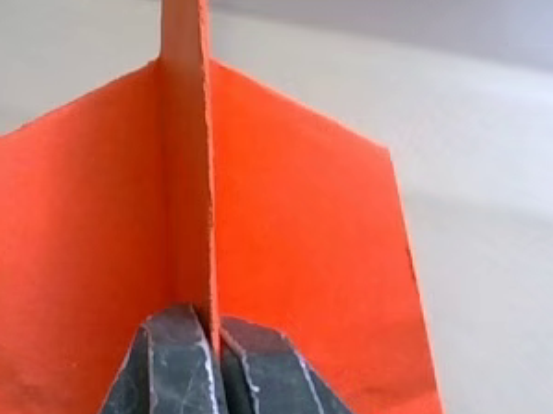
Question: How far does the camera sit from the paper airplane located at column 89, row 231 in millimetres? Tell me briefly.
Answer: Somewhere near 128 mm.

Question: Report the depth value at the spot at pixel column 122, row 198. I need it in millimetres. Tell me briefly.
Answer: About 133 mm.

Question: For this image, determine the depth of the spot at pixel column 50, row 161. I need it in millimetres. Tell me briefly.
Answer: Depth: 140 mm.

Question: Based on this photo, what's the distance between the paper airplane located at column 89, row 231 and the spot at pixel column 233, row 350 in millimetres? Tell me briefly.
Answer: Looks like 57 mm.

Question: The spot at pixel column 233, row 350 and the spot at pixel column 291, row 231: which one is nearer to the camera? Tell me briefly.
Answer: The nearer one is the spot at pixel column 233, row 350.

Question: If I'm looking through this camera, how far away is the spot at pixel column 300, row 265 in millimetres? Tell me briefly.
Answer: Close to 135 mm.

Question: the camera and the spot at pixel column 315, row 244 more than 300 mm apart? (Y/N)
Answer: N.

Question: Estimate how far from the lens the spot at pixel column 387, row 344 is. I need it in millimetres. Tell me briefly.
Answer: Its depth is about 130 mm.

